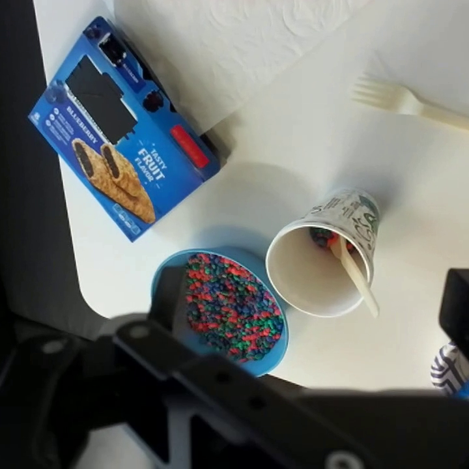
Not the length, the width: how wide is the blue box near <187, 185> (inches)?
Looks like 7.8 inches.
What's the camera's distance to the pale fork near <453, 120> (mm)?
About 411 millimeters from the camera.
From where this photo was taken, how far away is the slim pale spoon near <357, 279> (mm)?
I'd estimate 391 millimeters.
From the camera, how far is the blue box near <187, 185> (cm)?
It's about 52.0 centimeters away.
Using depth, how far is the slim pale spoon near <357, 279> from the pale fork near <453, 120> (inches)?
I get 6.4 inches.
